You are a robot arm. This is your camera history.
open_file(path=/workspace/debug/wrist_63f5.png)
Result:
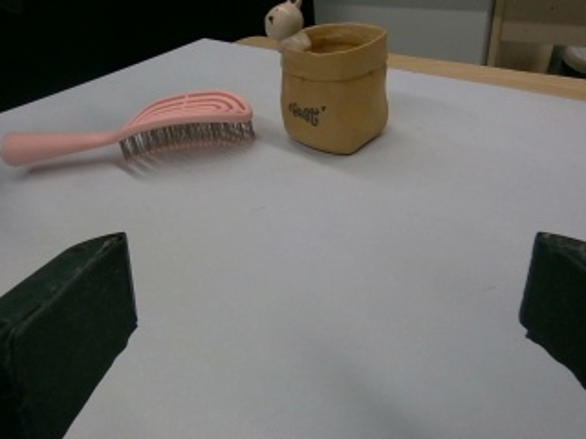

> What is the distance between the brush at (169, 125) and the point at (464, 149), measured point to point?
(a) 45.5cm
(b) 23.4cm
b
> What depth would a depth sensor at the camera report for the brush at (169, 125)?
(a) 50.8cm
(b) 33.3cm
b
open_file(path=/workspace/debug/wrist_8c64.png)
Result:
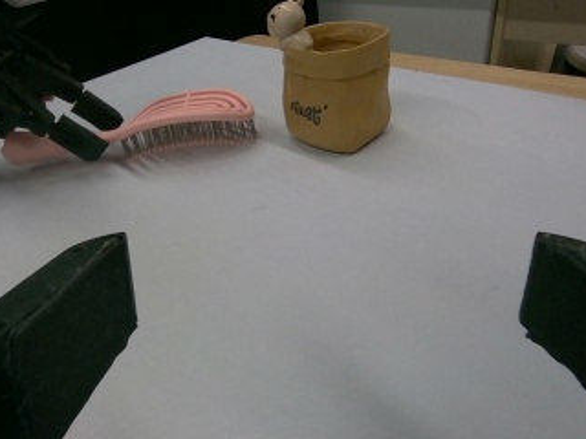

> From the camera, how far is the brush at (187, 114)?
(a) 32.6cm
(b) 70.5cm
a
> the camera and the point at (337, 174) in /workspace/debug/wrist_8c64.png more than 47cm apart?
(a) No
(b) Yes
a
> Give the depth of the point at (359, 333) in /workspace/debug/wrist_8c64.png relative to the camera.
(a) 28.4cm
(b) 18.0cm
b
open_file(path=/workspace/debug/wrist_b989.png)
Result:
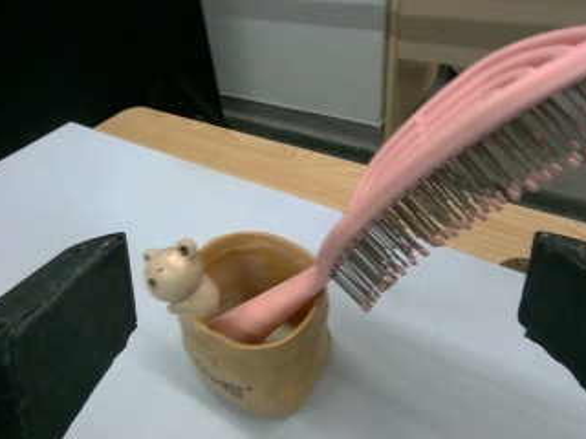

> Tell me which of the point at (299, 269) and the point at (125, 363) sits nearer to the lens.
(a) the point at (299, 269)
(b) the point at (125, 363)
a
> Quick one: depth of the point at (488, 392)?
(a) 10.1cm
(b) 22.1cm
b
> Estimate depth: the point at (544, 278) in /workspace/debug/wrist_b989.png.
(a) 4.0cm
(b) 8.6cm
b
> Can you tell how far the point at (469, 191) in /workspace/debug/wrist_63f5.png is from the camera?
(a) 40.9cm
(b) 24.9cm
b
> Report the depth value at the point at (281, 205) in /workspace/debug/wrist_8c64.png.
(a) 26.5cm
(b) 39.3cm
a
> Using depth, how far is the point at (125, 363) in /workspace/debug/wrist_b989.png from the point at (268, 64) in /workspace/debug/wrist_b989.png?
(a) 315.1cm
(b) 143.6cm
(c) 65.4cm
b
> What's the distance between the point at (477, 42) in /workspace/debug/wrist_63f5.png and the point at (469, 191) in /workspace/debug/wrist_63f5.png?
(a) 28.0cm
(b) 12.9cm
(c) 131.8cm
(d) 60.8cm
c
